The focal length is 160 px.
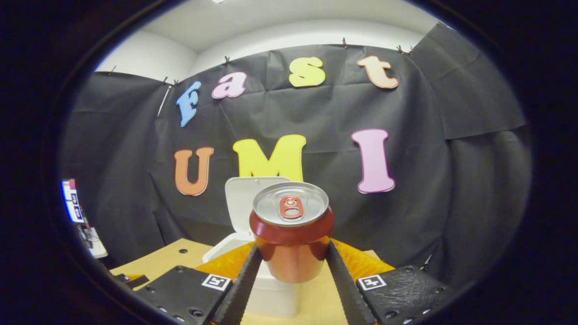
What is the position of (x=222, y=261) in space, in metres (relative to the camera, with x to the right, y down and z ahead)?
(-0.052, 0.083, 0.088)

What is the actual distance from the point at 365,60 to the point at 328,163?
693mm

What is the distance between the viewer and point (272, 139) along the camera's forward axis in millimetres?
718

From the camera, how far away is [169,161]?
81.5cm

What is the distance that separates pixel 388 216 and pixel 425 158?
1.164ft

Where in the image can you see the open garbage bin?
(267, 291)

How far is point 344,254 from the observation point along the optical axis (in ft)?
0.329

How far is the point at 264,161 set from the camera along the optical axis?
2.343ft

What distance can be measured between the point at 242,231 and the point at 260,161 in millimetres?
392

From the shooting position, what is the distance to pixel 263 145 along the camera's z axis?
2.379 feet

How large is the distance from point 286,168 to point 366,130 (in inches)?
15.60

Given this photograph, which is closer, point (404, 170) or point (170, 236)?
point (404, 170)

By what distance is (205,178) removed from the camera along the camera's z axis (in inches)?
29.86

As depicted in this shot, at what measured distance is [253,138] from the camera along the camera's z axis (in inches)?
29.15

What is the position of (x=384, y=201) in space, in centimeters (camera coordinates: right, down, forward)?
(41.1, 18.7, 56.5)

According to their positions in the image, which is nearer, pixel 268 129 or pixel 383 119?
pixel 383 119

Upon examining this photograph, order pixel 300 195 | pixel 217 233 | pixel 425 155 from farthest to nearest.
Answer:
1. pixel 217 233
2. pixel 425 155
3. pixel 300 195

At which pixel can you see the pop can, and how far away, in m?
(291, 231), 0.091 m

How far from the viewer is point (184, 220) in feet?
2.453
